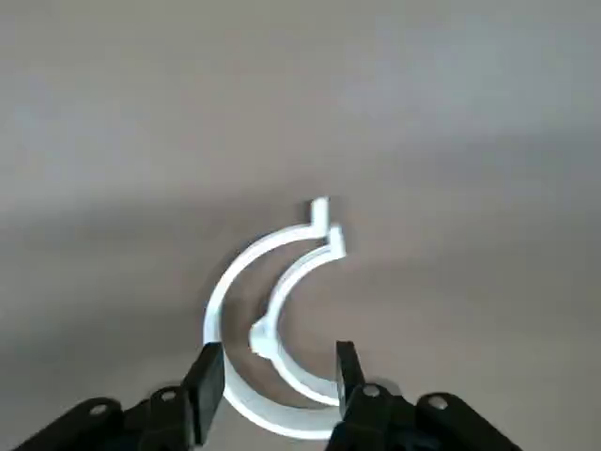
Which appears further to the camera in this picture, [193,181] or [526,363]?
[526,363]

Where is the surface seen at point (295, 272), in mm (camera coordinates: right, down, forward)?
(-5, 33, 264)

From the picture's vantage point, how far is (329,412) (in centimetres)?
28.6

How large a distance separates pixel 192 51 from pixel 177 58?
12 mm

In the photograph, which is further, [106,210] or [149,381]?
[149,381]

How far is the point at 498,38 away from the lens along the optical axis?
256 mm

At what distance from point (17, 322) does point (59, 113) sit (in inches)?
6.40

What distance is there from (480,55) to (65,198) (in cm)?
31.7

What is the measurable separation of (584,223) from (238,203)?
0.270 metres

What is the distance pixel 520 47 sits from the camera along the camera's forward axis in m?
0.258

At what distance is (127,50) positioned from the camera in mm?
247

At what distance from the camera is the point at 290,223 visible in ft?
0.896

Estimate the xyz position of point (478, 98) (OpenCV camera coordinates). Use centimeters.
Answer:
(12.9, -9.4, 26.3)

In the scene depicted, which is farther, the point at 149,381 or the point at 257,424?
the point at 149,381

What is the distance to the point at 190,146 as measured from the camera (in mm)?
260

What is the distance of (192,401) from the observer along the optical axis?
11.1 cm

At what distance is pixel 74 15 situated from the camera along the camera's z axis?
0.242m
